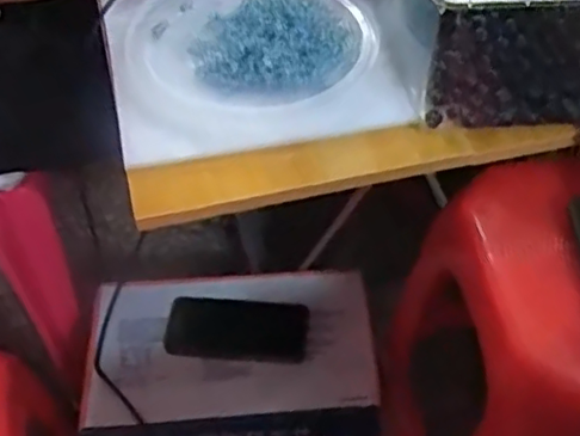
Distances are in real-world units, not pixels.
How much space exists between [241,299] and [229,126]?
0.307 metres

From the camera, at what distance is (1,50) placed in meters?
0.785

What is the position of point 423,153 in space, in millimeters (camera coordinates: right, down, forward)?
(121, -59, 669)

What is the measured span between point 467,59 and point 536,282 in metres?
0.219

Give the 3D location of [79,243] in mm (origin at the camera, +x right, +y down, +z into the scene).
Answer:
(-323, 39, 1171)

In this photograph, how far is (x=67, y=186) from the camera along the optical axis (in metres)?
1.206

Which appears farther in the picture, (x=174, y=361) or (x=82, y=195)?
(x=82, y=195)

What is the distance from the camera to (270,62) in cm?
68.5

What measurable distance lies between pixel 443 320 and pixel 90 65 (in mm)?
472

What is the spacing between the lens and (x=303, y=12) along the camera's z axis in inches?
28.75

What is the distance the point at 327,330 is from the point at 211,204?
323mm

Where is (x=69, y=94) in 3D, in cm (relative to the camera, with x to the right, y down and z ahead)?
(-22.0, -12.3, 76.9)

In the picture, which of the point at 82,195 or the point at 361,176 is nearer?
the point at 361,176

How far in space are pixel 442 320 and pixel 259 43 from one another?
37.0 centimetres

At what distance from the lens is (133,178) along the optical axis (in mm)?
639

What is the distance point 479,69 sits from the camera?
2.271 feet

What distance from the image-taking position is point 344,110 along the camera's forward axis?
0.680 meters

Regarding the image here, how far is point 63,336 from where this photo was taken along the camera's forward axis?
106.7 centimetres

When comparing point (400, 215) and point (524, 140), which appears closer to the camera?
point (524, 140)

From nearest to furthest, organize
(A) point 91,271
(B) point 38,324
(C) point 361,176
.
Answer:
(C) point 361,176 → (B) point 38,324 → (A) point 91,271

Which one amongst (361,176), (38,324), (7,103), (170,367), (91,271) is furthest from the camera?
(91,271)

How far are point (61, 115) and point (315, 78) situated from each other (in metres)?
0.268

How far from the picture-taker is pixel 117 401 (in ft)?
2.727
